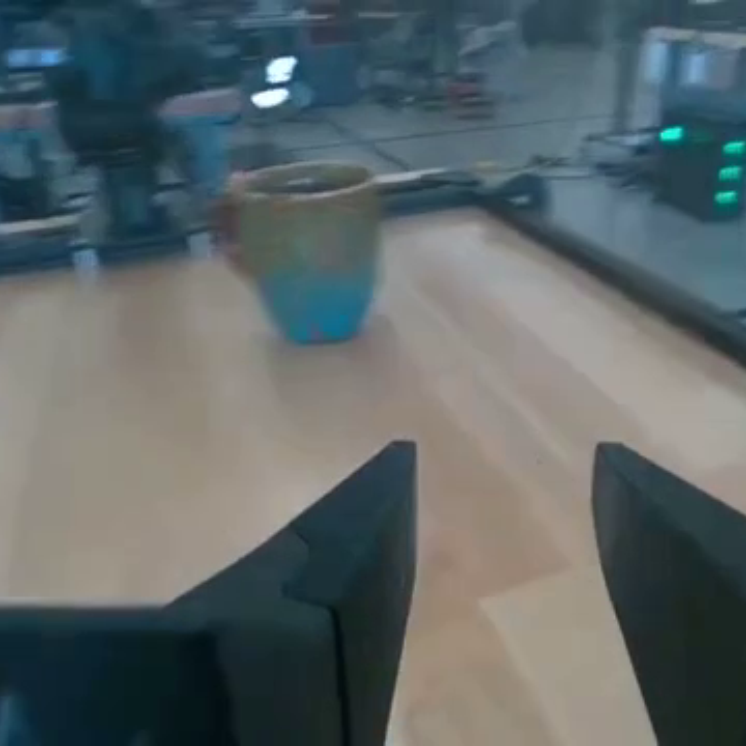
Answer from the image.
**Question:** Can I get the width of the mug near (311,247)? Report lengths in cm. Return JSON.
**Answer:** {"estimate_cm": 10.5}

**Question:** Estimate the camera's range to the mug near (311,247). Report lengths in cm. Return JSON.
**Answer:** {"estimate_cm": 43.8}

